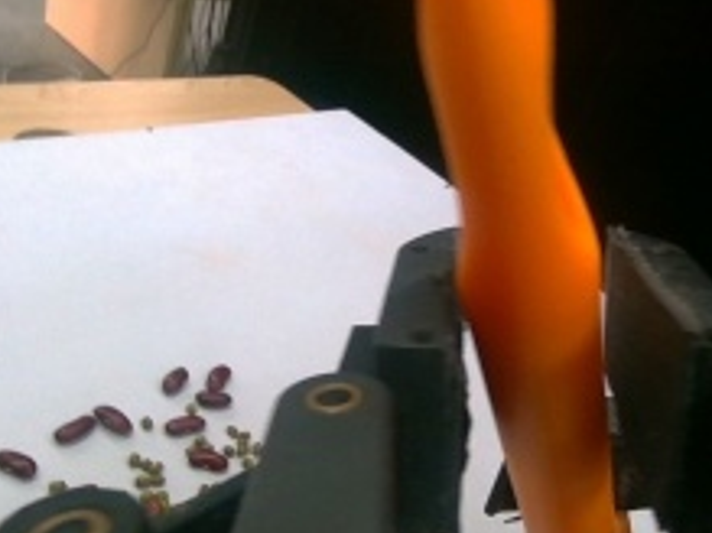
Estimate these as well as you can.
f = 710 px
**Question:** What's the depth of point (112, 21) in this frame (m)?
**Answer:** 1.845 metres or so.

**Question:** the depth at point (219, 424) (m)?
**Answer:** Roughly 0.309 metres from the viewpoint.

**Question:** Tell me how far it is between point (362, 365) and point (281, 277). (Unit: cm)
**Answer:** Roughly 32.6 centimetres.

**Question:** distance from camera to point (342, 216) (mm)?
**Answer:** Point (342, 216) sits about 486 millimetres away.

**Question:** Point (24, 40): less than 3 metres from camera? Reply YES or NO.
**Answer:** YES

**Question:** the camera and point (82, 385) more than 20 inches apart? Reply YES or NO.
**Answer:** NO

